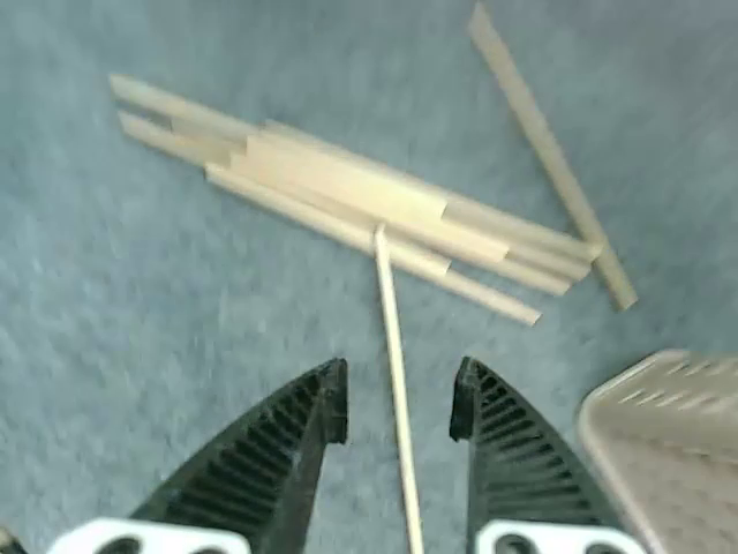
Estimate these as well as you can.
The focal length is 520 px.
The loose chopstick at pixel column 394, row 347 sits 28.9 cm from the camera.
The camera is separated from the spot at pixel column 309, row 141 by 31.6 cm.
Measured from the camera, the spot at pixel column 168, row 110 is 31.7 cm away.
From the viewpoint of this photo, the spot at pixel column 344, row 87 is 32.8 cm away.
The distance between the camera and the spot at pixel column 489, row 342 comes out to 29.5 cm.
The z-distance from the camera to the spot at pixel column 692, row 268 is 31.2 cm.
